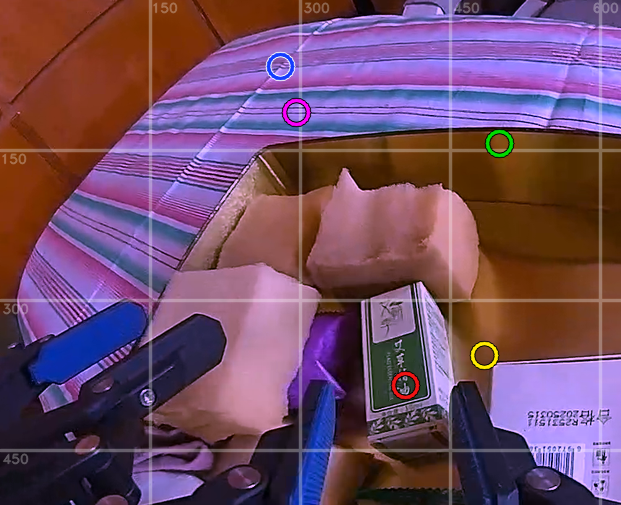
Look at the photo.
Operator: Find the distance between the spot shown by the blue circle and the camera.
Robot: ~0.495 meters
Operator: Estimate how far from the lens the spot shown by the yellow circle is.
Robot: ~0.188 meters
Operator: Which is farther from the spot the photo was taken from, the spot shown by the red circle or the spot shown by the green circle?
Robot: the spot shown by the green circle
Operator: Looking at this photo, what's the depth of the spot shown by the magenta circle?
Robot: ~0.406 meters
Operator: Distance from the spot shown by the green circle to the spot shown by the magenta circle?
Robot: ~0.241 meters
